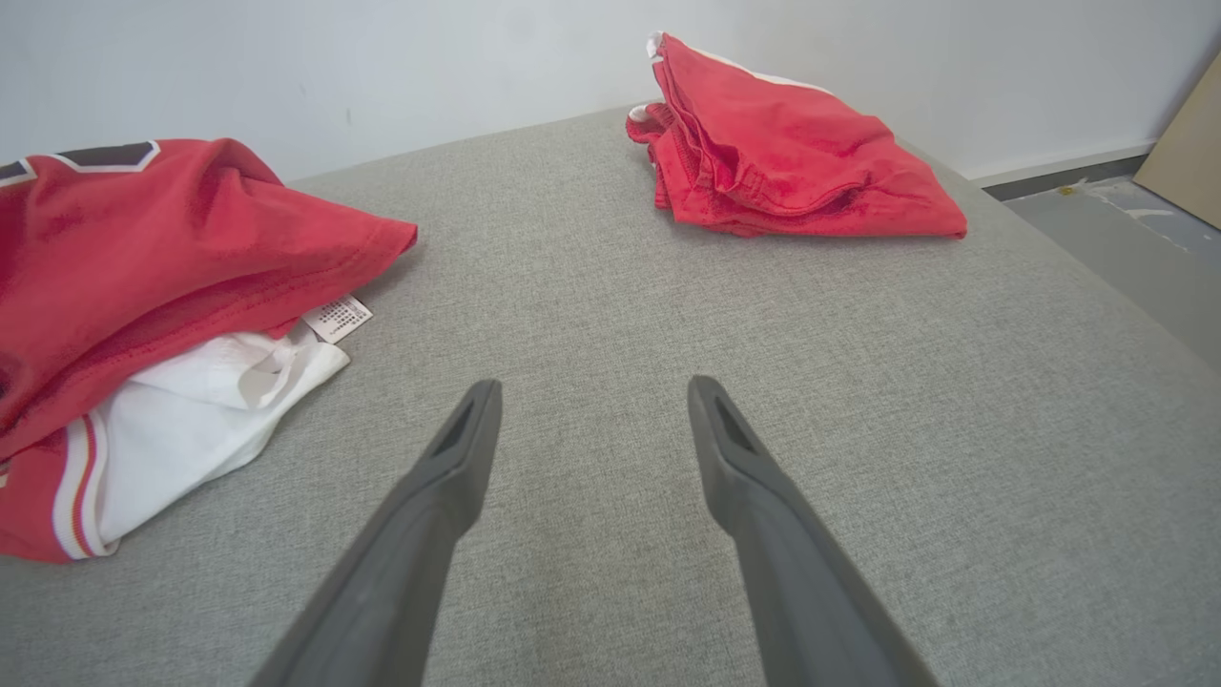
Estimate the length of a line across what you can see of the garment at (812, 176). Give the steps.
True size ≈ 20.9 cm
Endpoints: (630, 113), (966, 231)
Size in the image = √((966 − 630)² + (231 − 113)²) = 356 px
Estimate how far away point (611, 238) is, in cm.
26.7
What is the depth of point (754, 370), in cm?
20.3
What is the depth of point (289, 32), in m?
0.451
